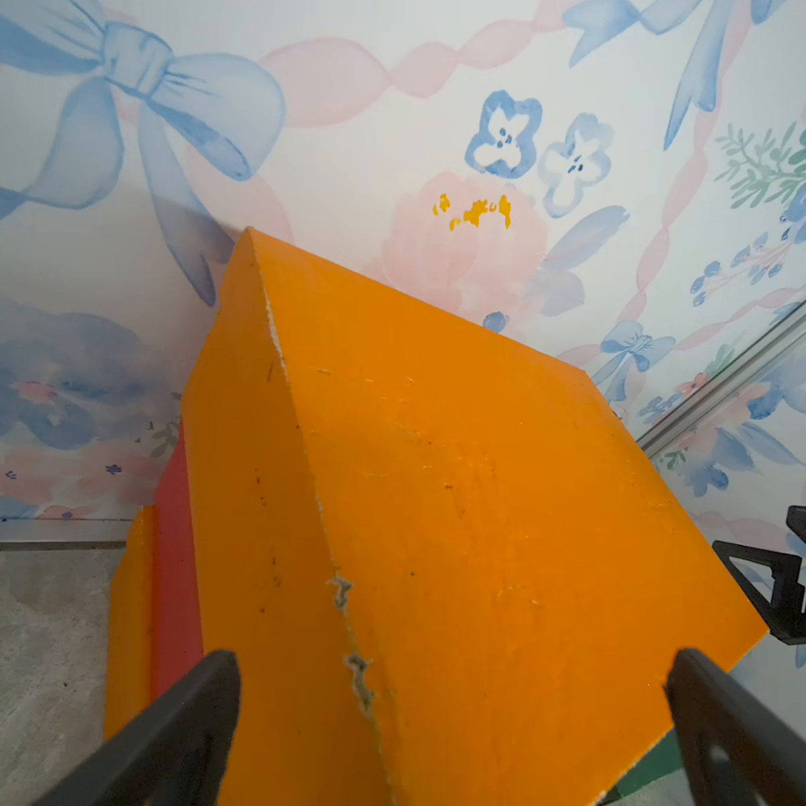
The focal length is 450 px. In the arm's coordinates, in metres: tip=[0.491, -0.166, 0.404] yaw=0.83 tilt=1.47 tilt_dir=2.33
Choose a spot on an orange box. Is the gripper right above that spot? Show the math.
Orange box: at (460, 572)
Spot straight below the gripper: (371, 733)
Offset right in the picture ≈ 0.025 m
Offset up in the picture ≈ 0.054 m
Picture right, in the arm's axes = (cos(yaw), sin(yaw)) = (cos(0.83), sin(0.83)) = (0.675, 0.738)
Picture up, in the arm's axes = (-sin(yaw), cos(yaw)) = (-0.738, 0.675)
Move = offset right * picture right + offset up * picture up = 0.025 * (0.675, 0.738) + 0.054 * (-0.738, 0.675) = (-0.023, 0.055) m
Target = tip + move = (0.491, -0.166) + (-0.023, 0.055) = (0.468, -0.111) m
Length of the move = sqrt((-0.023)^2 + 0.055^2) = 0.060 m
Lined up (within 0.02 m)? 0.060 >= 0.02, so no
